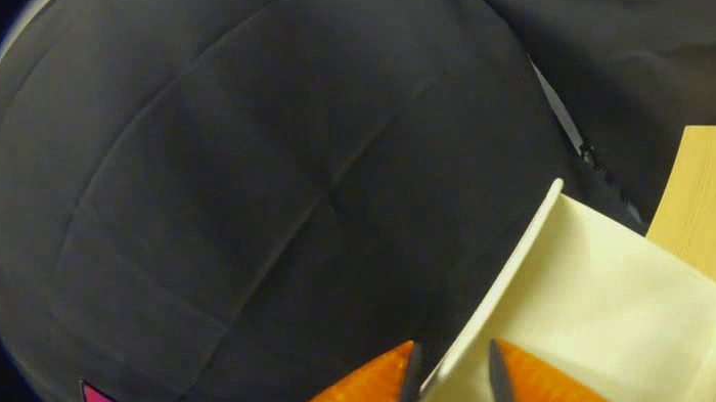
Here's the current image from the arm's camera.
Looking through the camera, the creased dark booth wall at 249,117 is about 54.4cm away.
The estimated distance from the creased dark booth wall at 249,117 to pixel 564,178 is 70.0cm.
The camera is separated from pixel 293,181 by 57.6cm.
From pixel 401,195 to pixel 293,181 it is 20.1cm.
Pixel 713,236 lies at roughly 25.1cm from the camera.
When pixel 564,178 and pixel 225,139 are compared by distance to the camera, the closer is pixel 225,139.
